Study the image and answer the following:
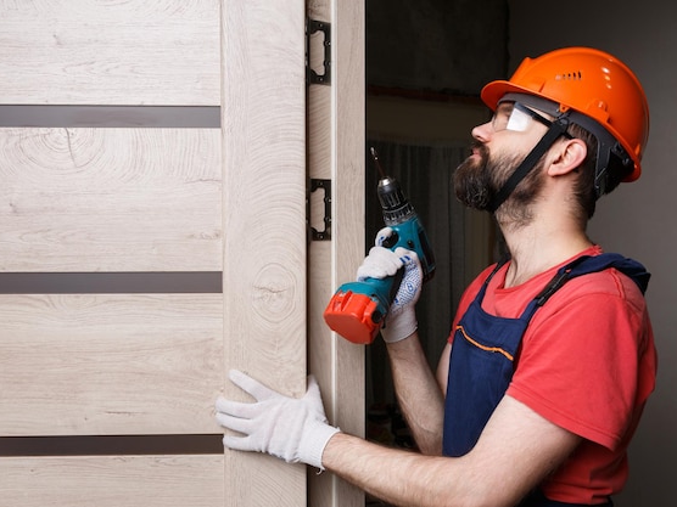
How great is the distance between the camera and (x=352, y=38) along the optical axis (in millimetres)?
1414

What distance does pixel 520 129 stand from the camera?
1.47 metres

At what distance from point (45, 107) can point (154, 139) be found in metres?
0.22

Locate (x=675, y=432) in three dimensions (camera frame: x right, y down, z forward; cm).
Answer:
(158, 84, 319)

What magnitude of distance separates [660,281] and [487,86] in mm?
2227

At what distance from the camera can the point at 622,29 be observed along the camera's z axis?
3.62 m

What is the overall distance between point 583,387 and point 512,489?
218mm

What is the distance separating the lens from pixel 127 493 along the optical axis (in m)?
1.39

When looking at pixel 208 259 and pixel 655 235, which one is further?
pixel 655 235

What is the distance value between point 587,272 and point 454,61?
403 centimetres

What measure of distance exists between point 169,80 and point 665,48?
2.84 meters

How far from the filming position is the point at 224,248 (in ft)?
4.54

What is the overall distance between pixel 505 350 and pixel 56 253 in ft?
2.98

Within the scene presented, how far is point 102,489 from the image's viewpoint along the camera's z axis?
1.39m

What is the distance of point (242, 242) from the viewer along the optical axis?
1.38 metres

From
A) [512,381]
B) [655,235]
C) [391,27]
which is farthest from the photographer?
[391,27]

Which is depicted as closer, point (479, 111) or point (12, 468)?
point (12, 468)

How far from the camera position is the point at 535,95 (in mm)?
1464

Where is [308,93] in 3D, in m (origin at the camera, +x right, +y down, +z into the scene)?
(-0.06, -0.33, 1.42)

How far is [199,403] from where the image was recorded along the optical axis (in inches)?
55.2

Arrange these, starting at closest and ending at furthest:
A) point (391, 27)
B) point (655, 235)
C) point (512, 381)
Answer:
point (512, 381) → point (655, 235) → point (391, 27)

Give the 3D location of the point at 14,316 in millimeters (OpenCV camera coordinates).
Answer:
(-647, 126, 1374)
